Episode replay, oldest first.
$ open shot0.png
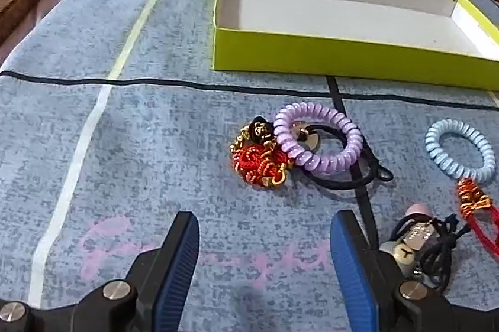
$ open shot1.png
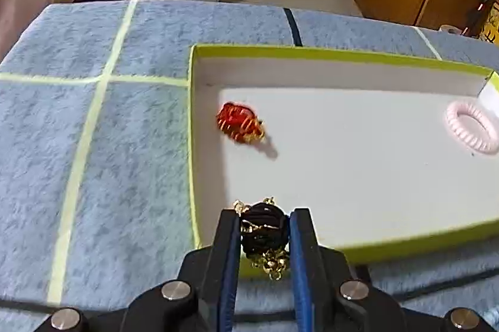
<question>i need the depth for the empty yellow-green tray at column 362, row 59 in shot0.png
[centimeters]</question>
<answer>Somewhere near 25.4 cm.</answer>
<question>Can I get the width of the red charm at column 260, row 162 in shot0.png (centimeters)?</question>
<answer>Around 2.8 cm, I'd say.</answer>
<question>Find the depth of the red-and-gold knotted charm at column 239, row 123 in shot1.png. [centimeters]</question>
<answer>Maybe 22.3 cm.</answer>
